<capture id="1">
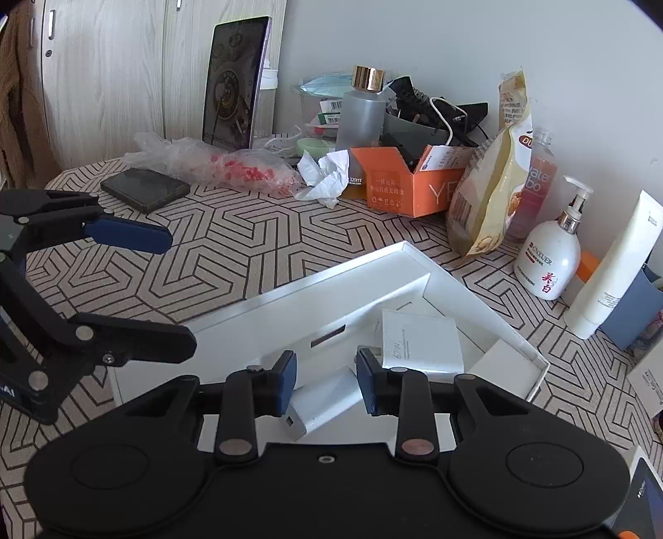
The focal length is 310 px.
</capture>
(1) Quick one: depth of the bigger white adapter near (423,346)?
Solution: 20.2 cm
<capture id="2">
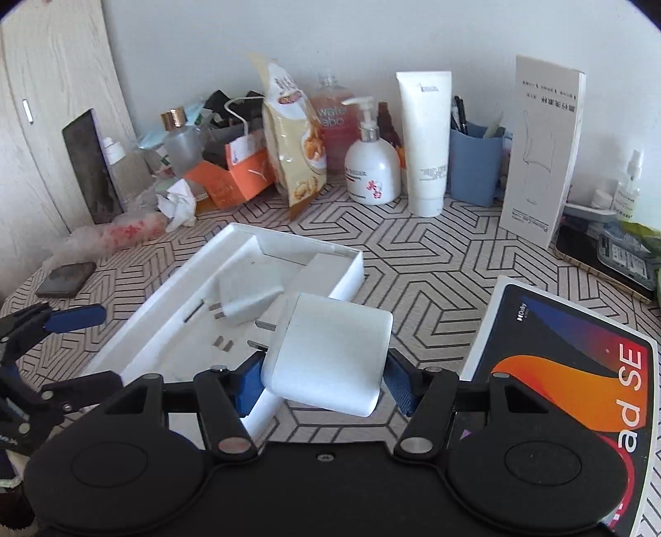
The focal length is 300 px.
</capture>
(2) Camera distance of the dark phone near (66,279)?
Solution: 40.4 cm
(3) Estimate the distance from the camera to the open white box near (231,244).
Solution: 33.5 cm
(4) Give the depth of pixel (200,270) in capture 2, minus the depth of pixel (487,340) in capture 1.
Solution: 7.9 cm
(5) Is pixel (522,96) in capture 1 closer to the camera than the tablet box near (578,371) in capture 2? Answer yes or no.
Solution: no
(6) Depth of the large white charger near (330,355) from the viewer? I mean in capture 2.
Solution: 12.7 cm
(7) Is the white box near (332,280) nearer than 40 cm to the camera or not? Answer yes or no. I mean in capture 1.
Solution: yes
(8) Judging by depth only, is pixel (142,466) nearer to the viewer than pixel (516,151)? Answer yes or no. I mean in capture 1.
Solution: yes
